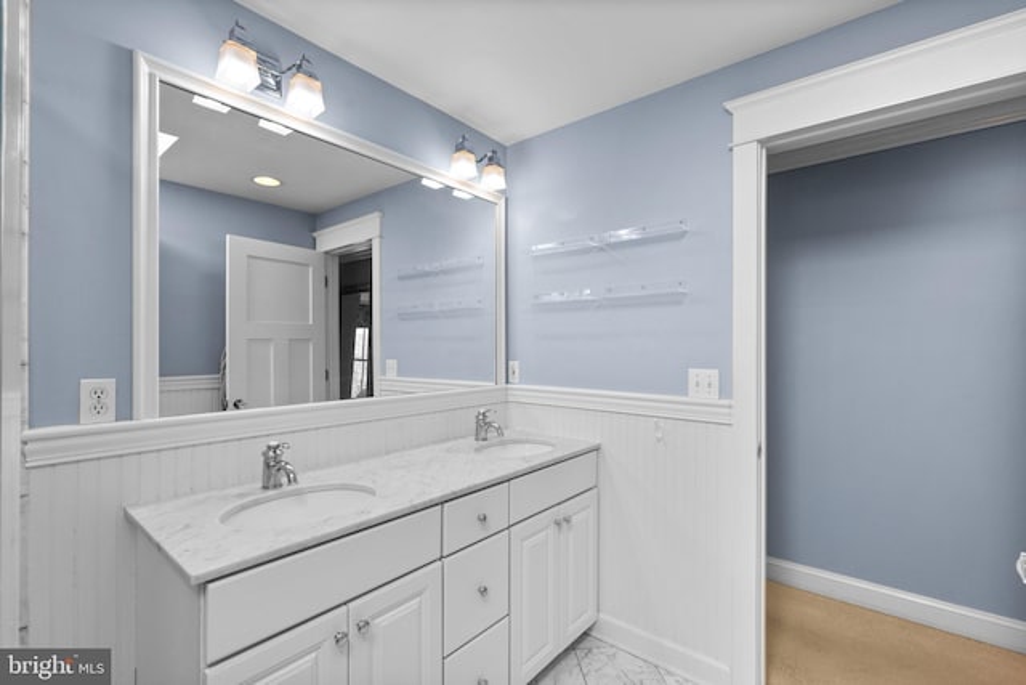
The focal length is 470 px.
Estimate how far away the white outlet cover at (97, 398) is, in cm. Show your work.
Opposite edges: (96, 378), (96, 423)
Physical size ~ 11.6 cm
Size in pixels = 423 - 378 = 45 px
Distance from the camera = focal length * physical size / size in pixels = 470 * 11.6 / 45 = 121.2 cm
